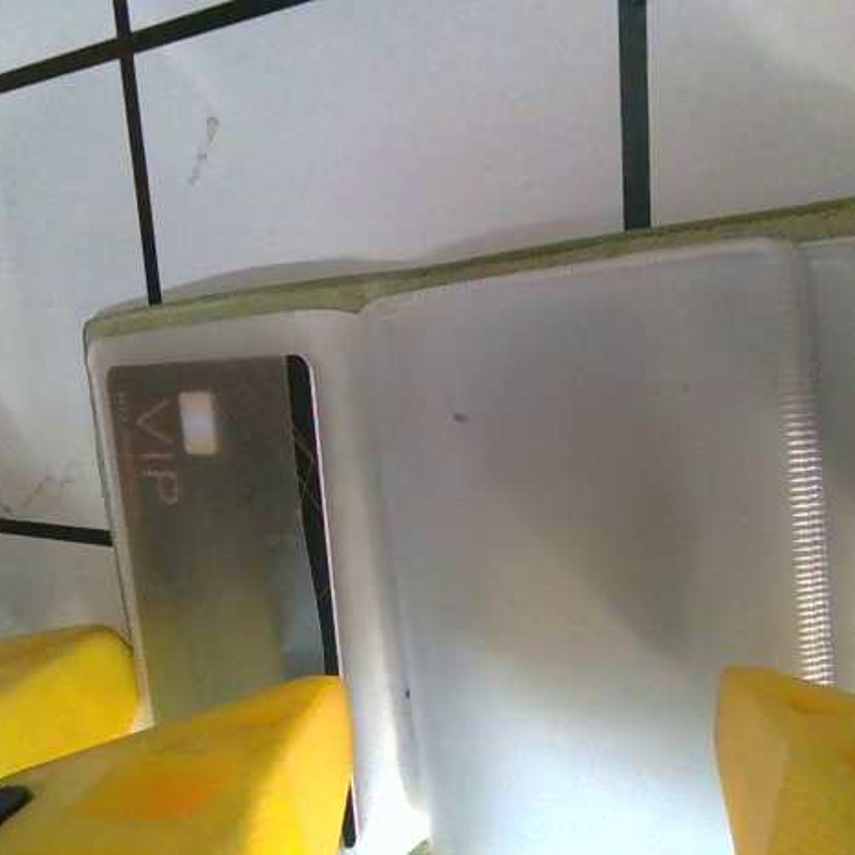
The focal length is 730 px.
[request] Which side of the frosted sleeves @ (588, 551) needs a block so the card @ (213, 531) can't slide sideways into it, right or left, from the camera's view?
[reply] Left
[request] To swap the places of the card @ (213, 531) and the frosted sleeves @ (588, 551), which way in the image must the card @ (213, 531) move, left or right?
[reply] Right
